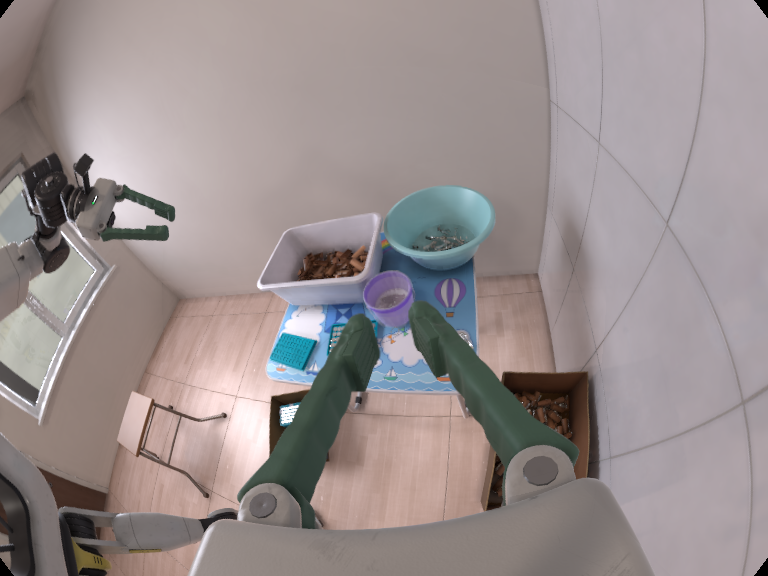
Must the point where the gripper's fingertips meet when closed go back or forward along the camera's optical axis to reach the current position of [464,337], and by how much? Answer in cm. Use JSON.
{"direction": "forward", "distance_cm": 44.9}

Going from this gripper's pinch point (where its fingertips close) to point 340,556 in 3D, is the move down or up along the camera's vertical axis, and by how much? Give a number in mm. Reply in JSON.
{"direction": "down", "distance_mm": 25}

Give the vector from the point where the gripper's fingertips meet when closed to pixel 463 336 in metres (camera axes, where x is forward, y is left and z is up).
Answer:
(0.451, -0.177, -0.084)

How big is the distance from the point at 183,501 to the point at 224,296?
1.59 metres

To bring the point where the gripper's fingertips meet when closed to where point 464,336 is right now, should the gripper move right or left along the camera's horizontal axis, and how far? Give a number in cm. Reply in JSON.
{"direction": "right", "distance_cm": 17.9}

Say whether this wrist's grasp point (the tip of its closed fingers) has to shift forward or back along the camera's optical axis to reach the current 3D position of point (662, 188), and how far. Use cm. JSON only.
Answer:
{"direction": "forward", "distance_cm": 10.6}

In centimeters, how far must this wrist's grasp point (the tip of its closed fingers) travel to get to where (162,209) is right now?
43.9

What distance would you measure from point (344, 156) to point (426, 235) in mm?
479

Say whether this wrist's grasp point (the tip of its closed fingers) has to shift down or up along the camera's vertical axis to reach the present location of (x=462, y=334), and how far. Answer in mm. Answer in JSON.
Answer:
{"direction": "down", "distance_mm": 80}

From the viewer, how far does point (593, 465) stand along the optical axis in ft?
1.71

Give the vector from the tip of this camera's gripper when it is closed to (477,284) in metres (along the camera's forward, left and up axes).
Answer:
(1.263, -0.487, 0.045)

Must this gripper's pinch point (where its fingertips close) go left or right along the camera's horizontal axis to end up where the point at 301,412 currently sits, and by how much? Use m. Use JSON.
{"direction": "left", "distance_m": 0.039}

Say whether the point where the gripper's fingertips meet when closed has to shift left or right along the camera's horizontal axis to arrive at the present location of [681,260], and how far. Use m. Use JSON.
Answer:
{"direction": "right", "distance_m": 0.452}

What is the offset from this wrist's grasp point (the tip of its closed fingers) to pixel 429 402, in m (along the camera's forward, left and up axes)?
(0.955, -0.188, -0.462)

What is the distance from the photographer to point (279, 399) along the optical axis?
1.23 metres

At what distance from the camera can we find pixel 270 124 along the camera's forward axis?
0.93 meters

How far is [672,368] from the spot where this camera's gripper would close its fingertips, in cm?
49.1

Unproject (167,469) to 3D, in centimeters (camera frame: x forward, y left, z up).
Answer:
(117.9, 140.4, -117.7)

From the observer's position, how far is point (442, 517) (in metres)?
0.81

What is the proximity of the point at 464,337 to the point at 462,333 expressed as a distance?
1.3cm
